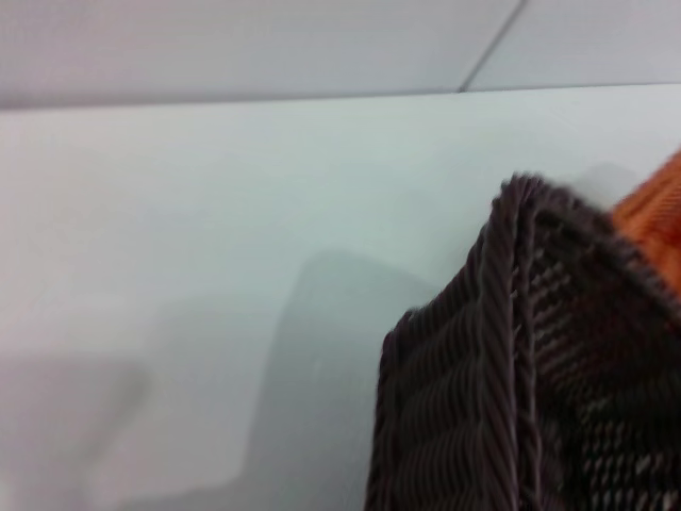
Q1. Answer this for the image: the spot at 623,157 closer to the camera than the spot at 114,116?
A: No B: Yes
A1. A

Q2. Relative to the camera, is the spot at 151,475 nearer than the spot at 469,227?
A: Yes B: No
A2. A

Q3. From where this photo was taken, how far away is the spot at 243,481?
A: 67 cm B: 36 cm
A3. B

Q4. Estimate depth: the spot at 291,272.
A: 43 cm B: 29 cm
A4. A

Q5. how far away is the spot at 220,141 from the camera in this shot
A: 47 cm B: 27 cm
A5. A

